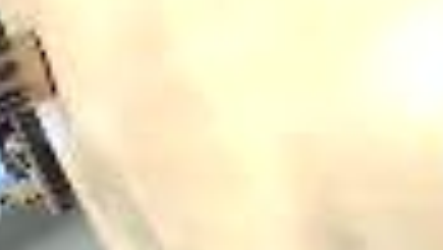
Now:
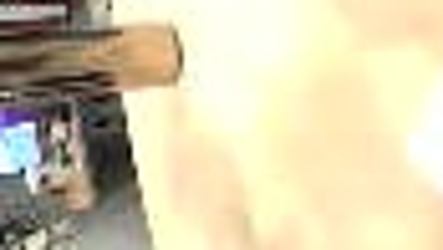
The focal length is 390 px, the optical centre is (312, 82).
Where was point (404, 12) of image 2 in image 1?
[182, 17]
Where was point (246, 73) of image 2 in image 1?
[91, 94]
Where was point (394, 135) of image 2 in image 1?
[225, 182]
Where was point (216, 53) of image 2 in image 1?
[65, 70]
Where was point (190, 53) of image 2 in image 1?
[52, 69]
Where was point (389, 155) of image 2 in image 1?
[230, 205]
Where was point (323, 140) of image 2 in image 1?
[170, 176]
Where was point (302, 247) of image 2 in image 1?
out of view
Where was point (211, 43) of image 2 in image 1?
[59, 58]
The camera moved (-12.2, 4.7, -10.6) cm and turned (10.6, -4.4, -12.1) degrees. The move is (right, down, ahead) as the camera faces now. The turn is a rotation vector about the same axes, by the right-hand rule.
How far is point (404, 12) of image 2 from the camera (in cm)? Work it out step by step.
Same point in image 1: (182, 17)
Lens distortion: too large to triangulate
Estimated depth ≈ 30.8 cm
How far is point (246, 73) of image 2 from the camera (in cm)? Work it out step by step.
Same point in image 1: (91, 94)
Lens distortion: too large to triangulate
Estimated depth ≈ 48.6 cm
